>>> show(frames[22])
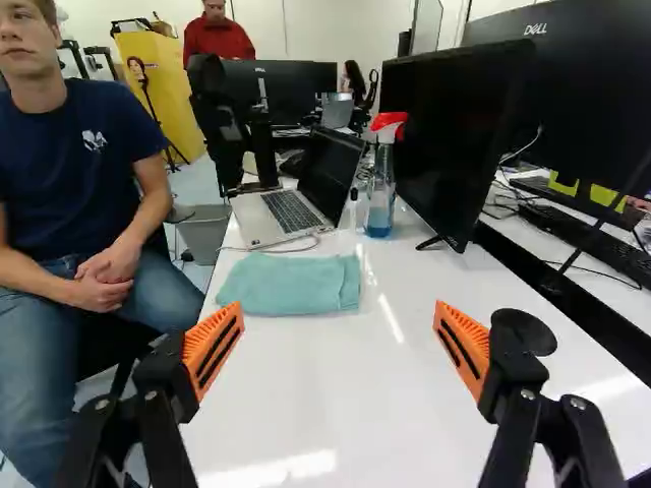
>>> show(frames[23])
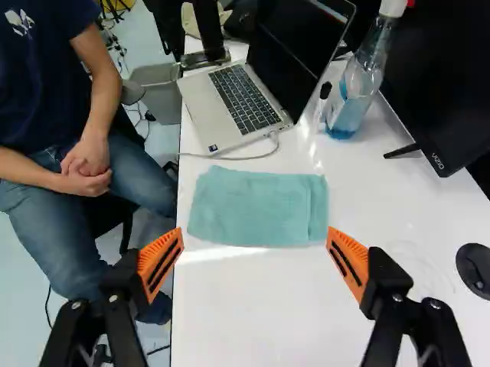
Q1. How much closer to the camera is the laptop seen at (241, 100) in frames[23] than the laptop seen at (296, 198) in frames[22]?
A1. 28.4 centimeters.

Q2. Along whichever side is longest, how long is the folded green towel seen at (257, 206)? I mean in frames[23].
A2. 23.9 centimeters.

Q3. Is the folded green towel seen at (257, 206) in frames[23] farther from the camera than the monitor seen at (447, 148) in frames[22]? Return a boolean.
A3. False

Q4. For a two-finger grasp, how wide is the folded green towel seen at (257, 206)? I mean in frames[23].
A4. 13.8 centimeters.

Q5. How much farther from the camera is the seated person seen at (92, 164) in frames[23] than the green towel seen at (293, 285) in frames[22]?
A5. 9.8 centimeters.

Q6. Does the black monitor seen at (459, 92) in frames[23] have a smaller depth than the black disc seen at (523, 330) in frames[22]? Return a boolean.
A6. True

